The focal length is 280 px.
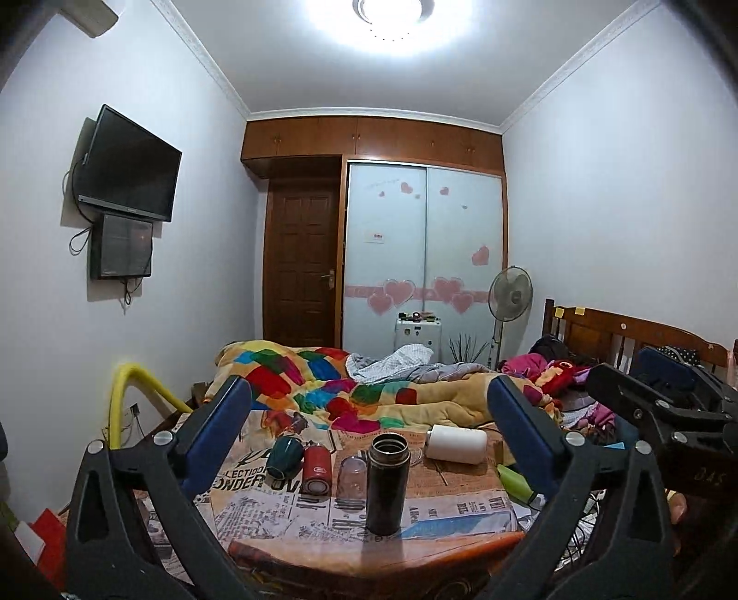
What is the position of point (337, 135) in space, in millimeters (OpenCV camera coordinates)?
(-289, -1487, 2293)

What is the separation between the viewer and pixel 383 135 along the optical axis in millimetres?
2301

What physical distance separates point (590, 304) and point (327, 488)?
1.650m

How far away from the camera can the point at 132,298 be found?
1.080 metres

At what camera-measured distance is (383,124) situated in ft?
7.511

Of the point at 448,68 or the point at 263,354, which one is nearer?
the point at 263,354

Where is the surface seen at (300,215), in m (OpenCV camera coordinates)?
(-0.756, -0.904, 2.967)

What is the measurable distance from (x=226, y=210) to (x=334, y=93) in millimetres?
1386

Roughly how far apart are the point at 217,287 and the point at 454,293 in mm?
2054

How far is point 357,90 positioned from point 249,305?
7.847ft

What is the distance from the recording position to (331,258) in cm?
300.2

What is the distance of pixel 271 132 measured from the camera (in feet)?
7.444

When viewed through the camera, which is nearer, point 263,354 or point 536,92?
point 263,354

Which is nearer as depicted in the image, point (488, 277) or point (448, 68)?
point (448, 68)

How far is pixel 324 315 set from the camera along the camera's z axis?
10.029 ft

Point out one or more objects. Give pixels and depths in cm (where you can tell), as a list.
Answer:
- white tumbler (456,444): 54.2 cm
- green tube (514,480)
- standing fan (509,294): 193.7 cm
- dark green cup (281,457): 50.4 cm
- red tumbler (316,467): 47.9 cm
- patchwork quilt (323,384): 119.0 cm

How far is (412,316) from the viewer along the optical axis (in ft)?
7.513

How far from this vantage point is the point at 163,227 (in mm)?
1325
